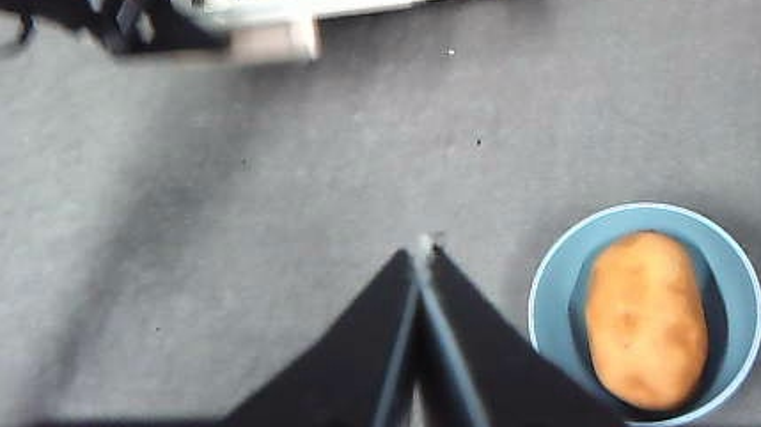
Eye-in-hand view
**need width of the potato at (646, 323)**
6.1 centimetres.

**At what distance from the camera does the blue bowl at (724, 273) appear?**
43.5 centimetres.

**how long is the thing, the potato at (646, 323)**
9.3 centimetres.

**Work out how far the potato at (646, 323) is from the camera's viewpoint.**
41.4 centimetres.

